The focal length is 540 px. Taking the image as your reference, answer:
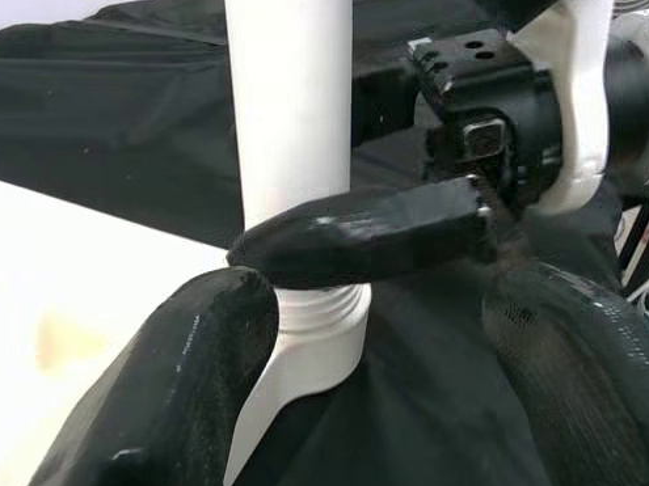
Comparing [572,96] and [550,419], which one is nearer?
[550,419]

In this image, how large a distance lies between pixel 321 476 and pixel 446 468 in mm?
46

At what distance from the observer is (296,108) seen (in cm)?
15.3

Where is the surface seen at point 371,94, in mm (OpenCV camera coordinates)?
(17, -53, 190)

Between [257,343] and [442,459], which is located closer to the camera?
[257,343]

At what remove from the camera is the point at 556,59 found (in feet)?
0.503

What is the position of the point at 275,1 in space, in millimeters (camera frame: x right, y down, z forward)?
(-13, -65, 143)

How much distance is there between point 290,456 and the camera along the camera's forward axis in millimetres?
199

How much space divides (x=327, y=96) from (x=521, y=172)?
0.064 metres

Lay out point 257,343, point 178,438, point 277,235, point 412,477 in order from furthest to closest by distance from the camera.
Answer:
point 412,477 > point 277,235 > point 257,343 > point 178,438

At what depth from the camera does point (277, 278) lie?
135 millimetres

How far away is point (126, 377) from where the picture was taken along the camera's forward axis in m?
0.063

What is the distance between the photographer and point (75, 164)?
1.221 feet

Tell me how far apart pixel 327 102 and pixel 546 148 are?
2.68 inches

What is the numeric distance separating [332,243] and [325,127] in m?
0.047

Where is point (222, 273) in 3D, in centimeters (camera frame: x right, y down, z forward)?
(-1.8, 0.5, 9.3)

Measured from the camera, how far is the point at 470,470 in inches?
7.55

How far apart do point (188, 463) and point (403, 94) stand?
158mm

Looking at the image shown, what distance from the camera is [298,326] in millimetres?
191

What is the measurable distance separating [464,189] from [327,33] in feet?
0.191

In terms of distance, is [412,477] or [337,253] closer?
[337,253]

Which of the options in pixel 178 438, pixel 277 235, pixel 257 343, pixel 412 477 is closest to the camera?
pixel 178 438

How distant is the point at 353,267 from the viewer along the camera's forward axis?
12.7 cm
